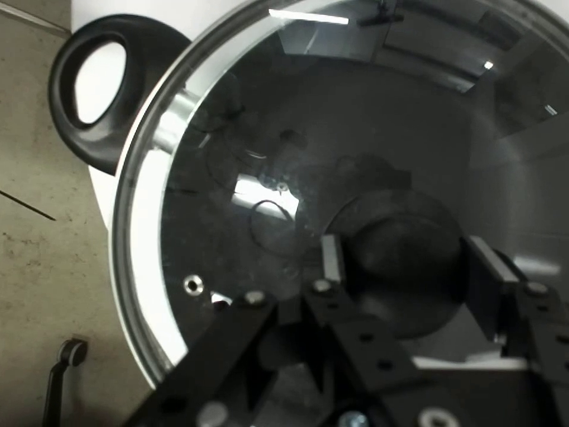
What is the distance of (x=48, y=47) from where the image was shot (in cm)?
122.9

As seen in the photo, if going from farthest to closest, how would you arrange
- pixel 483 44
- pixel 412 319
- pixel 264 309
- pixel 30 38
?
pixel 30 38
pixel 483 44
pixel 412 319
pixel 264 309

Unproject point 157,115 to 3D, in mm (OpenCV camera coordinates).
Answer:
(-61, -48, 217)

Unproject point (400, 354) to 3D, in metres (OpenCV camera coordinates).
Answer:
(0.024, 0.030, 0.090)

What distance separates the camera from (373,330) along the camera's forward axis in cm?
9.8

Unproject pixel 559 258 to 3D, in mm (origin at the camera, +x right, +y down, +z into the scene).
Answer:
(139, 23, 210)

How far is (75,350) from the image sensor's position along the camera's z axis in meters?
1.27

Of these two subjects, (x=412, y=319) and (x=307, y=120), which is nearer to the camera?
(x=412, y=319)

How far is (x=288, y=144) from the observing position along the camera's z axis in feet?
0.71

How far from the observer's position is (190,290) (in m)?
0.22

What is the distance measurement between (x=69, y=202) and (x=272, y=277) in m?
1.21

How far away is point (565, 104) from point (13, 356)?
155.3 centimetres

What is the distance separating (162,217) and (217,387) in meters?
0.14

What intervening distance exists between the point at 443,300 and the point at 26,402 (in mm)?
1555

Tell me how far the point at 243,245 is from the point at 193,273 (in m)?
0.03

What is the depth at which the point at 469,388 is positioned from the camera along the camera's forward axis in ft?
0.29

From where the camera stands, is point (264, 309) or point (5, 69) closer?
point (264, 309)

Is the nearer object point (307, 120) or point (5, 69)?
point (307, 120)

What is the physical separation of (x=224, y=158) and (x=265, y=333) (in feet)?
0.42

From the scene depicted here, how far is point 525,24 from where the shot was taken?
0.634 feet

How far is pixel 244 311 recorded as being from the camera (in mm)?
113

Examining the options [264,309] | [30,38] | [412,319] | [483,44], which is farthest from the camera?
[30,38]

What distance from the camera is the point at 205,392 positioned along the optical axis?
87 mm
